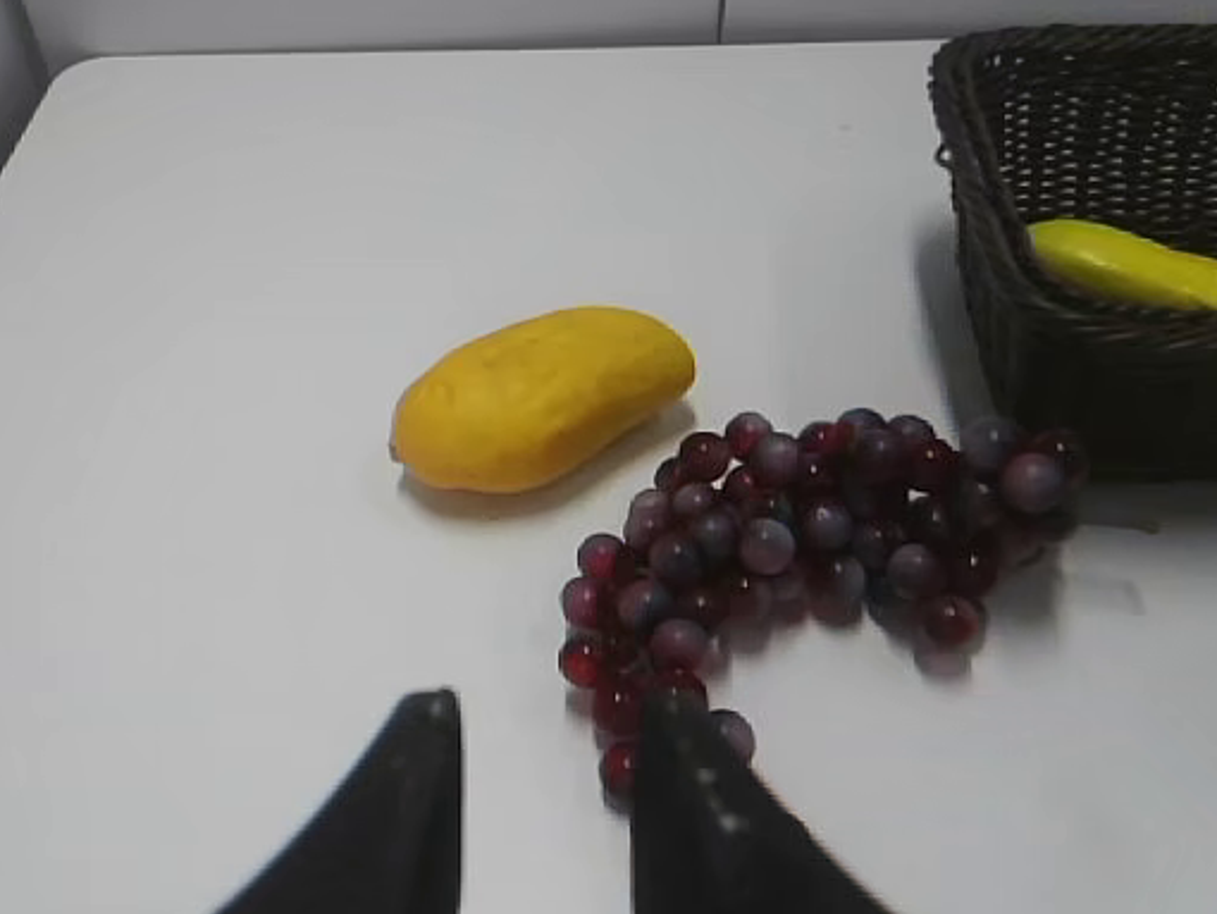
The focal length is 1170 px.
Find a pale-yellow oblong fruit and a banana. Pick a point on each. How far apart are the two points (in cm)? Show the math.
Pale-yellow oblong fruit: pixel (545, 397), depth ≈ 41.2 cm
Banana: pixel (1153, 270), depth ≈ 46.3 cm
Difference in the image plane ≈ 24.4 cm
Depth difference = 46.3 - 41.2 = 5.1 cm
Distance = √(difference in the image plane² + depth difference²) = √(24.4² + 5.1²) = 24.9 cm
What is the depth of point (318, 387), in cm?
48.3
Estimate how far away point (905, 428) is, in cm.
39.9
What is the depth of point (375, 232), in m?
0.56
